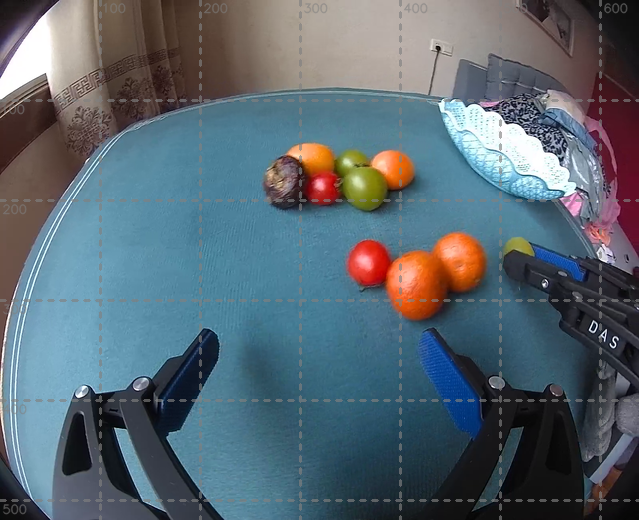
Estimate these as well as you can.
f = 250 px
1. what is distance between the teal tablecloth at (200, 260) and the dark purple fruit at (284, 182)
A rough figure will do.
8 cm
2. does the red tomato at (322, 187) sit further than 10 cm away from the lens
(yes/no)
yes
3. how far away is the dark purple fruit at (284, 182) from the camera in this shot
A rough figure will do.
17 cm
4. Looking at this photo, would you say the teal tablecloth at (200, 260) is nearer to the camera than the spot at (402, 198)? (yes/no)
yes
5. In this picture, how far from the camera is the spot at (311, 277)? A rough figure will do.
15 cm
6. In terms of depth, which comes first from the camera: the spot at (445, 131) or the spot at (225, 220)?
the spot at (225, 220)
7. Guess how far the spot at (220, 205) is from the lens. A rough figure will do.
19 cm
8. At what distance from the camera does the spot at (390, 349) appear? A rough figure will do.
13 cm
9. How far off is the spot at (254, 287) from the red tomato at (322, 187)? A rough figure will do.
9 cm
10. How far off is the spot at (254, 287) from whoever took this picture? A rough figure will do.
15 cm
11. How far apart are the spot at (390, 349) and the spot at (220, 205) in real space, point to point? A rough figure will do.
17 cm
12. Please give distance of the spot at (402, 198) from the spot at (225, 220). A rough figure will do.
15 cm
